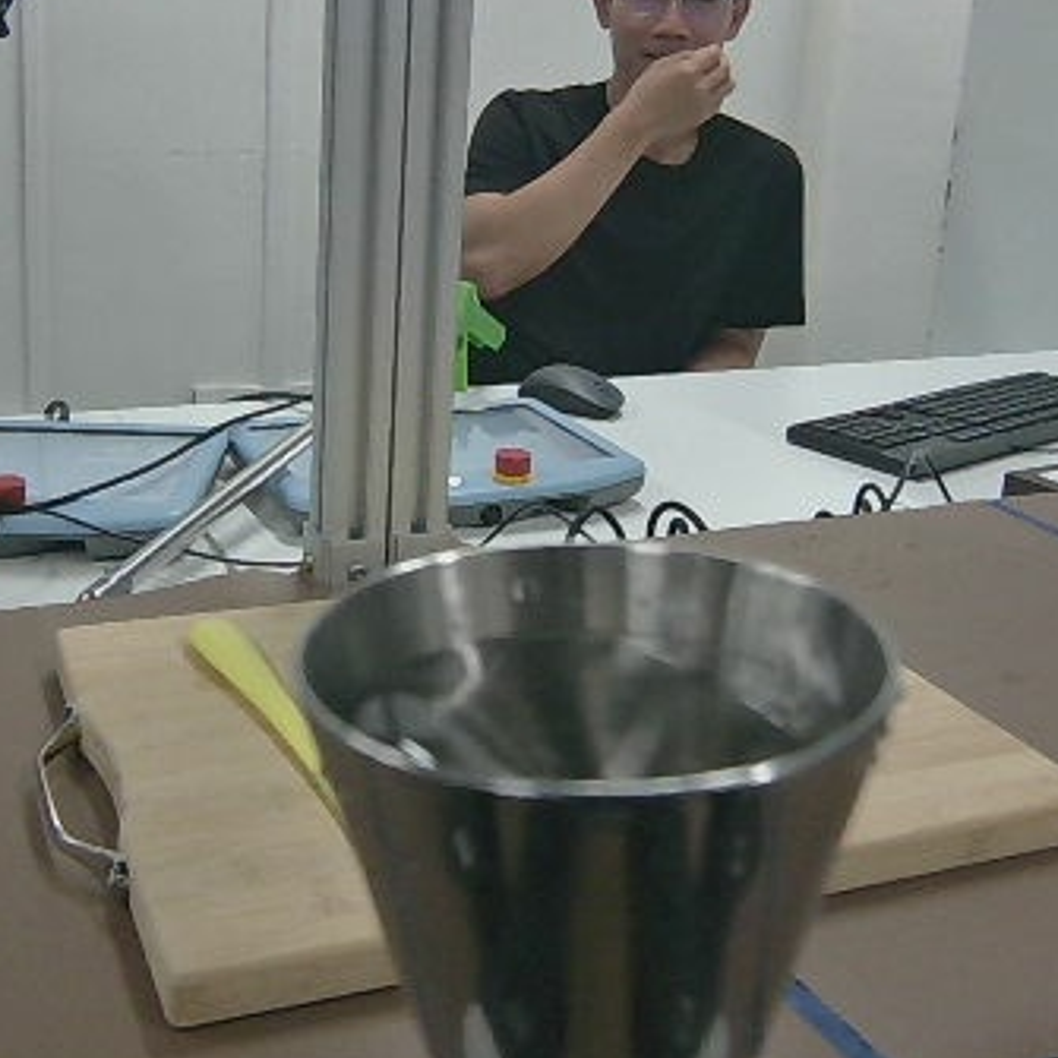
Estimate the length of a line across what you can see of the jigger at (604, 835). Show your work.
Physical size ≈ 3.6 cm
Edges: (345, 835), (841, 835)
Size in pixels = 841 - 345 = 496 px
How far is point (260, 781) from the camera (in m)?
0.489
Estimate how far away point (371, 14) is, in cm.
63.6
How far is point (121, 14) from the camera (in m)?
2.453
